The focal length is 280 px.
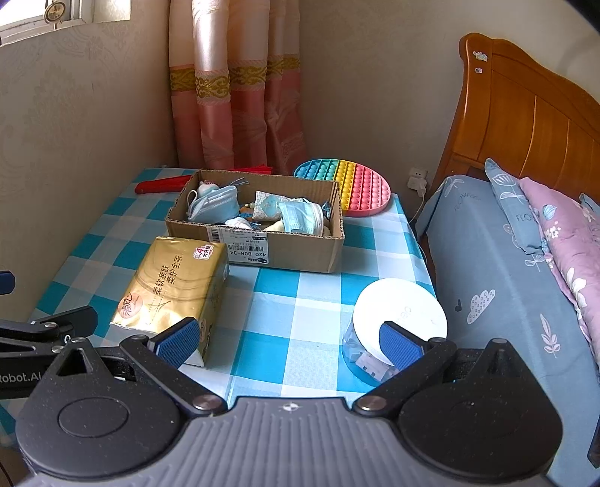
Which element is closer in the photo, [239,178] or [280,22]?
[239,178]

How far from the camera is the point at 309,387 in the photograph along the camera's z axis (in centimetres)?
26.6

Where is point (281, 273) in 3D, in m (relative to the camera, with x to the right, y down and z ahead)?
(-0.015, 0.022, 0.376)

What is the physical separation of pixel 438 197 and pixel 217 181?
0.93 metres

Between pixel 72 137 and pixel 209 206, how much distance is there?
0.915 ft

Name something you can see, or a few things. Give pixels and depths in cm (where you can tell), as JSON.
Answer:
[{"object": "round rainbow pop-it toy", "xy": [353, 187], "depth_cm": 52.8}, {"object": "cardboard box", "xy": [263, 251], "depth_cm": 35.4}, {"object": "folded red fan", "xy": [161, 184], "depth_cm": 49.7}, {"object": "blue-checked tablecloth", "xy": [300, 296], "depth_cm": 35.1}, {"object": "white lid", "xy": [398, 318]}]

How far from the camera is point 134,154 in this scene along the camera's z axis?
0.51 meters

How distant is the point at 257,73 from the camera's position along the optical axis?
0.55m

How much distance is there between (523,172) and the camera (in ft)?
2.80

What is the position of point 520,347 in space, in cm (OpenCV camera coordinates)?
(51.5, 20.2, 44.7)

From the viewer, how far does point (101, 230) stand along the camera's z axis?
1.355 feet

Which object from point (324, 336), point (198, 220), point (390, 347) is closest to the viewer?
point (390, 347)

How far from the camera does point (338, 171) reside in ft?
1.88

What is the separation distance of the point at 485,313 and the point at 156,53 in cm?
105.6

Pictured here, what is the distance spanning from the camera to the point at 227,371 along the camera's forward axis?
27.2 cm

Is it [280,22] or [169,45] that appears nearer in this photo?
[169,45]

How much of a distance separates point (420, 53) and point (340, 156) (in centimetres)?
60.6

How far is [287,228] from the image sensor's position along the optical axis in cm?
36.8
